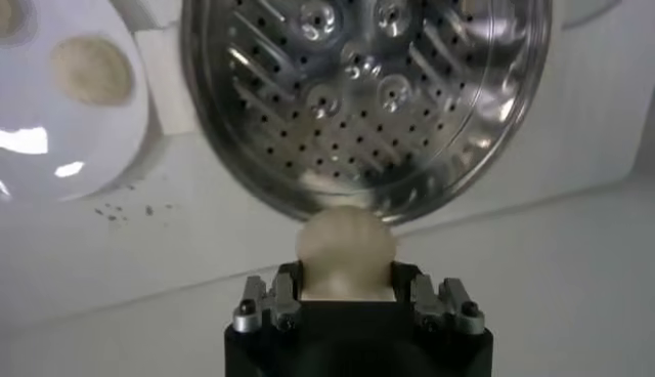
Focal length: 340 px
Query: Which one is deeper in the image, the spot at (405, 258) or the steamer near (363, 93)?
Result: The spot at (405, 258)
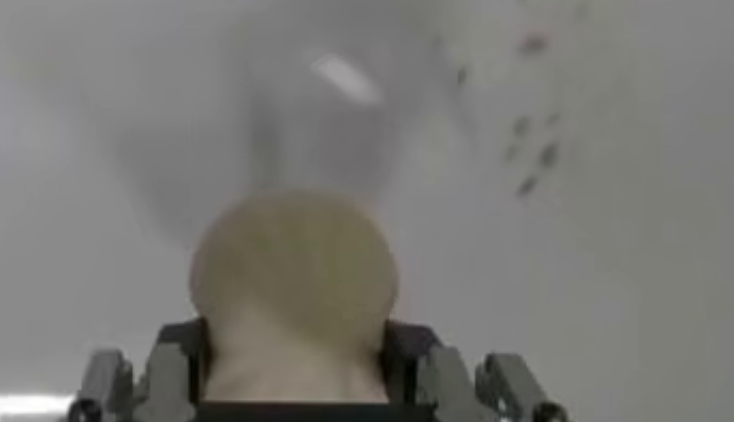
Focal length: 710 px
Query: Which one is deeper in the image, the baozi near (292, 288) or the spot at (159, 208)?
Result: The spot at (159, 208)
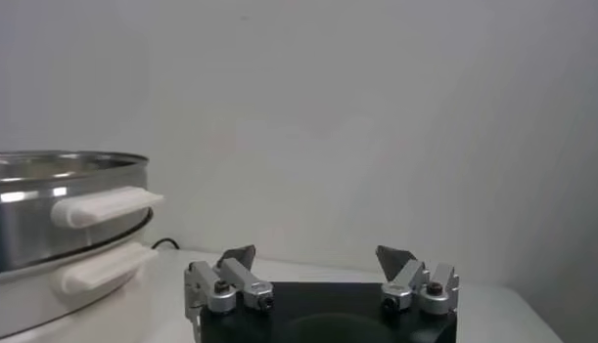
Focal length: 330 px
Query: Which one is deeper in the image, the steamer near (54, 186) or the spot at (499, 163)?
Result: The spot at (499, 163)
